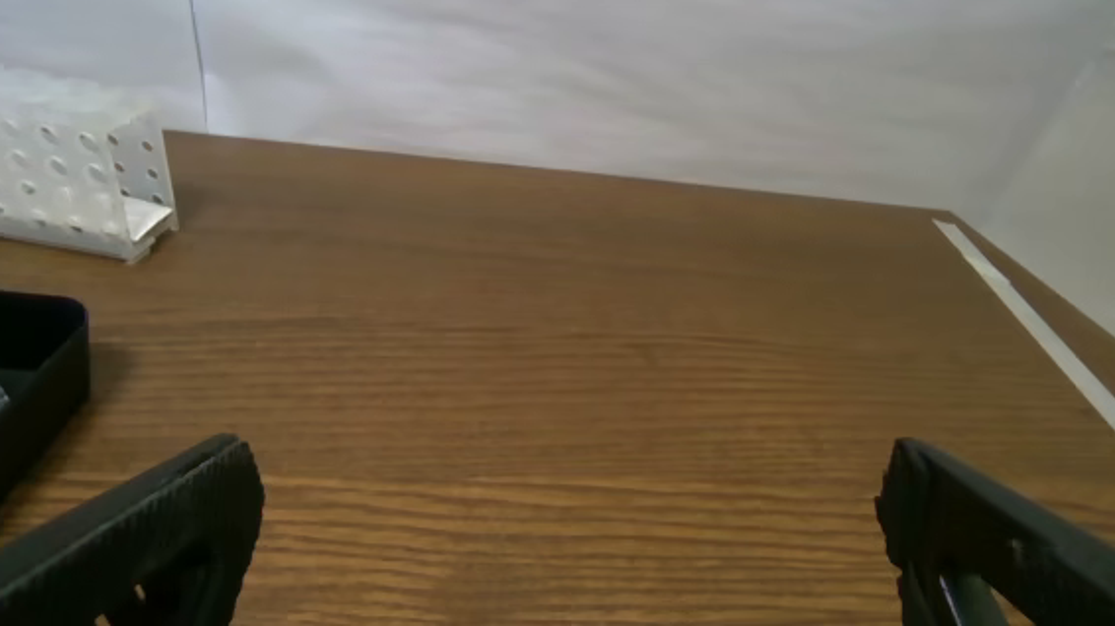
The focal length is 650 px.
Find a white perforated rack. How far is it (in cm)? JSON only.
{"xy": [56, 180], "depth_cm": 38.5}
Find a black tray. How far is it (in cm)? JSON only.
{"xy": [12, 333], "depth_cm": 30.3}
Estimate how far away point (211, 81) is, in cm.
56.0
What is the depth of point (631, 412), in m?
0.371
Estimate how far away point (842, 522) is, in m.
0.328
